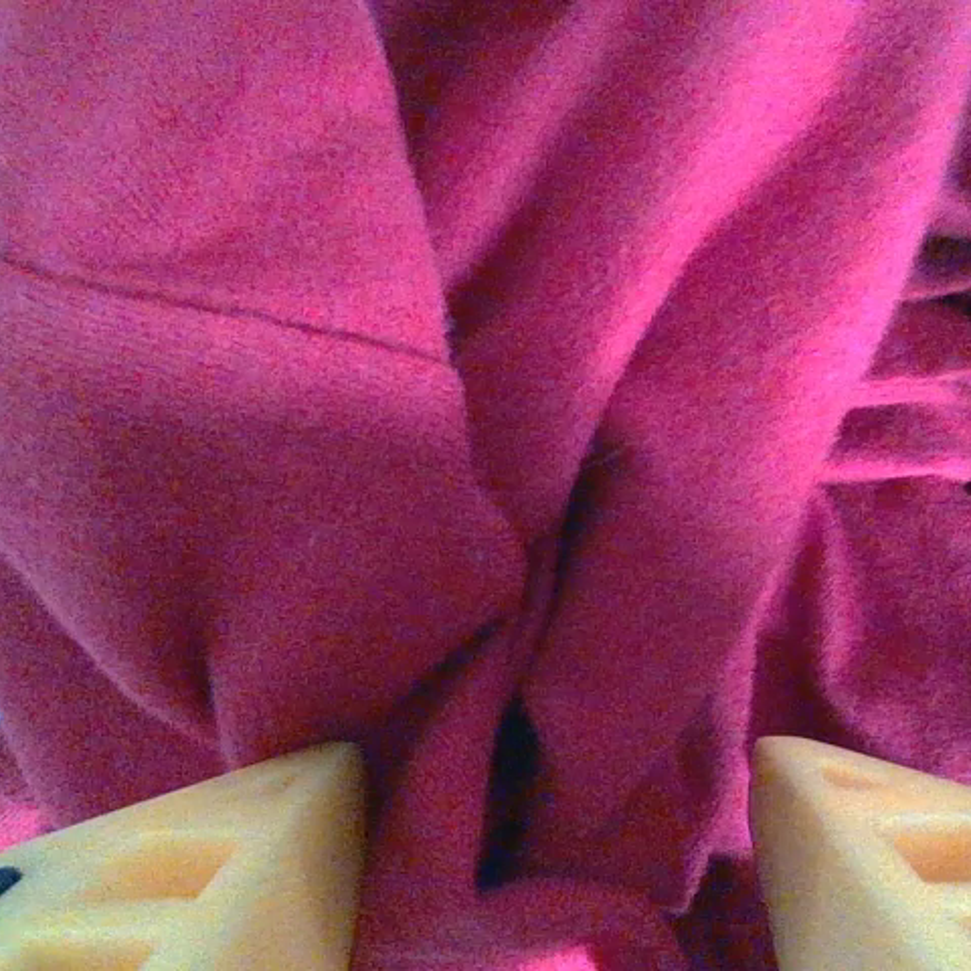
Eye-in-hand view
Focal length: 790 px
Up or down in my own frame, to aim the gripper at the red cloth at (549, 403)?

up

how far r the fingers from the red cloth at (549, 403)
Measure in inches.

~1.8in

